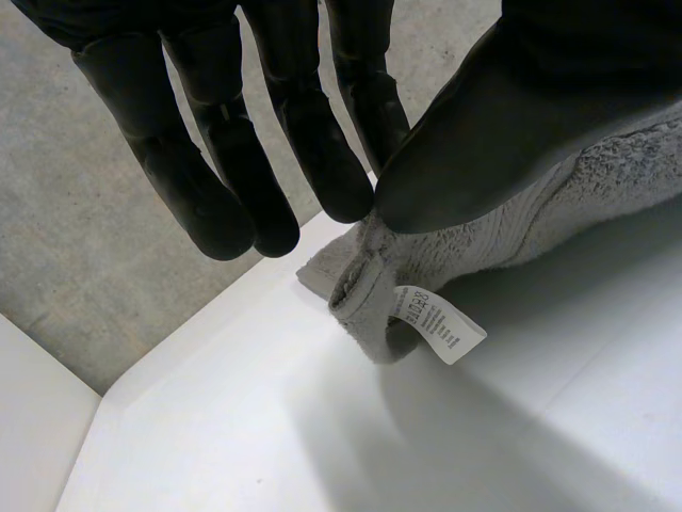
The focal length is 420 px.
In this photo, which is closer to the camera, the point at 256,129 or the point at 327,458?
the point at 327,458

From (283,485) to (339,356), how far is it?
0.302ft

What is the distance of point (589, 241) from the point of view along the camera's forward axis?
0.234 meters

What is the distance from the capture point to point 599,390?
0.161 metres

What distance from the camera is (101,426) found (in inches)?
19.72

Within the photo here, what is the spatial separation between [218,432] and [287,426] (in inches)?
3.07

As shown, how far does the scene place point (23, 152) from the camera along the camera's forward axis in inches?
21.35

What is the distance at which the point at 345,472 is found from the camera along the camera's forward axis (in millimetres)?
208

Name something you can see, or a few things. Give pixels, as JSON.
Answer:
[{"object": "white care label", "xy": [436, 323]}]

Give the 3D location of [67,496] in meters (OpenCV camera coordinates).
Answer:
(-0.263, 0.227, 0.398)

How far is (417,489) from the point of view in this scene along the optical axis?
17.6cm

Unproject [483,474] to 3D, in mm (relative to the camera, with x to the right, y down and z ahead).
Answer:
(55, 84, 163)

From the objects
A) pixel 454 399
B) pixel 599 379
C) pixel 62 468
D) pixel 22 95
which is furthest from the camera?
pixel 22 95

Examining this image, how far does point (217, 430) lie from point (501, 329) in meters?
0.224

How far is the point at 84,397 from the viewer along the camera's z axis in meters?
0.579

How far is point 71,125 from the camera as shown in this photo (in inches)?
21.82

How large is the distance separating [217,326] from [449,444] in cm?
39.4

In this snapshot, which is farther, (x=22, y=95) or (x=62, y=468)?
(x=22, y=95)
